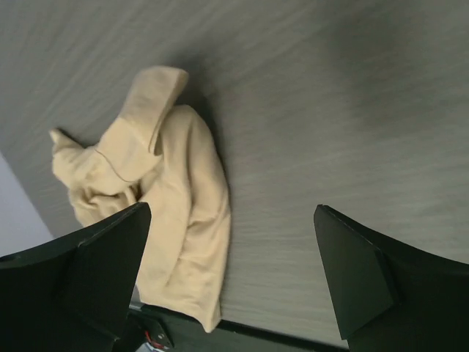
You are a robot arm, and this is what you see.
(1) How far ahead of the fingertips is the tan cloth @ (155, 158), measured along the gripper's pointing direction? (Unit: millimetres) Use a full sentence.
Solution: For the fingertips to be even with the tan cloth @ (155, 158), the arm must advance 100 millimetres.
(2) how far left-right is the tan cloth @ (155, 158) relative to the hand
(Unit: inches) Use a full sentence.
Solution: To line the gripper up with the tan cloth @ (155, 158), it needs to move 2.8 inches to the left.
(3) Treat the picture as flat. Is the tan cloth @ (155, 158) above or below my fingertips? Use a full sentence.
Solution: The tan cloth @ (155, 158) appears above the fingertips in the picture.
